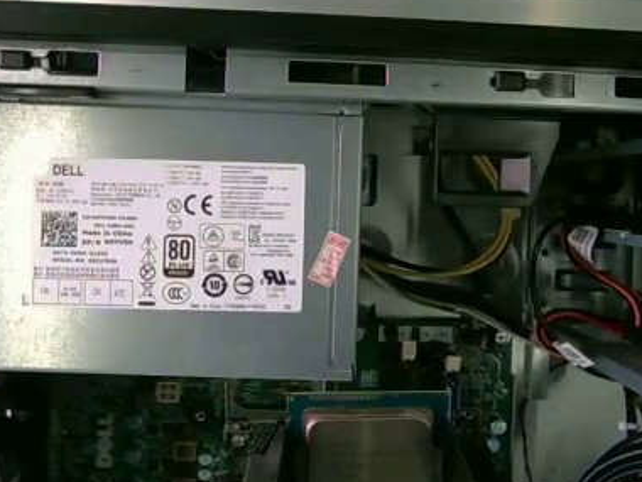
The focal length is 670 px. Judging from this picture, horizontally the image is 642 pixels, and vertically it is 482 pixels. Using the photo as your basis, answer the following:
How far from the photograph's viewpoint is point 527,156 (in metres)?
0.196

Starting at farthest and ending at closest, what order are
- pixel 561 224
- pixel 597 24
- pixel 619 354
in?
pixel 561 224 → pixel 619 354 → pixel 597 24

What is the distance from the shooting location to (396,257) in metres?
0.347

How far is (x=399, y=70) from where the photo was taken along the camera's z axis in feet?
0.595

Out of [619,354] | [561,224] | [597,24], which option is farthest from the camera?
[561,224]

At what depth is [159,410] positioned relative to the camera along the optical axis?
33.8cm

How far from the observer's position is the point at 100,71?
0.179 metres

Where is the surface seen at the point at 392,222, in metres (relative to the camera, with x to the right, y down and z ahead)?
(0.037, -0.010, 0.347)

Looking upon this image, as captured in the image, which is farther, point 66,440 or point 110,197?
point 66,440

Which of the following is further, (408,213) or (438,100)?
(408,213)

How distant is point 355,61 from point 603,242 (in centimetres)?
15.8

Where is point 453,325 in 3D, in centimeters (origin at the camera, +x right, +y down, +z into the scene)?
(6.7, 4.2, 34.2)

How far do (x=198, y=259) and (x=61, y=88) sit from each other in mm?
61

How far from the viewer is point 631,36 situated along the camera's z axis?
0.179 metres

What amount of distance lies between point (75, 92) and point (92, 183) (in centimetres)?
2.6

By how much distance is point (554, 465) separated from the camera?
357 millimetres

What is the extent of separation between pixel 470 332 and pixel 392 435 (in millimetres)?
198

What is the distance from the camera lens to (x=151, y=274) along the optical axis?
0.631ft

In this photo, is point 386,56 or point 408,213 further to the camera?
point 408,213

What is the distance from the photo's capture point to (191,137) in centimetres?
19.0

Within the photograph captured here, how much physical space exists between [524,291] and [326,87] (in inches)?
8.23

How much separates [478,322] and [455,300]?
0.052 ft

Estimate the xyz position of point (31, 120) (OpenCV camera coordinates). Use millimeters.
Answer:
(-82, -34, 188)
